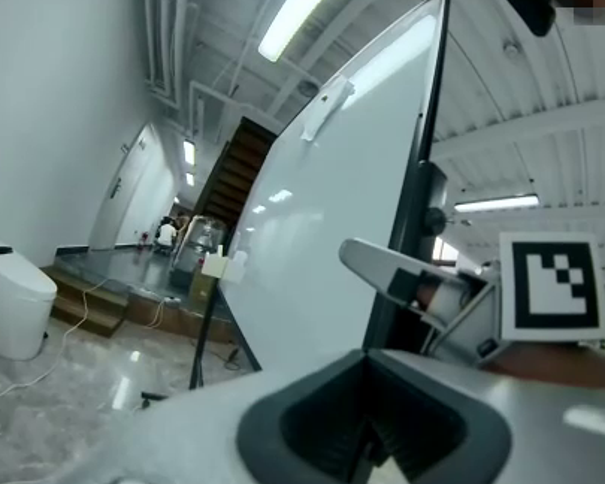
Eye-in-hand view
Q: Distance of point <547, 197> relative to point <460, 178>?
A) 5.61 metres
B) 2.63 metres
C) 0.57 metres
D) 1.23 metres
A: D
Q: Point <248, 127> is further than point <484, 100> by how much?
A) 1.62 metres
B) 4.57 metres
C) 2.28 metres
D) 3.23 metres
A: A
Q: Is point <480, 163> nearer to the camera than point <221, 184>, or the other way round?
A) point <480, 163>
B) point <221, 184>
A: A
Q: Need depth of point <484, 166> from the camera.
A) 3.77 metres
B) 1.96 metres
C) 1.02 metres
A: B
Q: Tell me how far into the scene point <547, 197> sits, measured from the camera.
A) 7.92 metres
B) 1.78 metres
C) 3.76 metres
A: B
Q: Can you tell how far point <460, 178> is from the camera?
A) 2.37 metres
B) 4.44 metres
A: A
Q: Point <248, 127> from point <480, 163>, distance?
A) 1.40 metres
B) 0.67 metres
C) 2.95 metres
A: C
